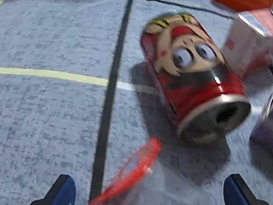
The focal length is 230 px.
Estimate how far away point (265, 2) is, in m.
0.26
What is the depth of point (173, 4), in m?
0.26
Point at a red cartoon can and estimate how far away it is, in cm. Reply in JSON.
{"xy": [193, 72], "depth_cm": 12.1}
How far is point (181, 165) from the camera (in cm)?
13.6
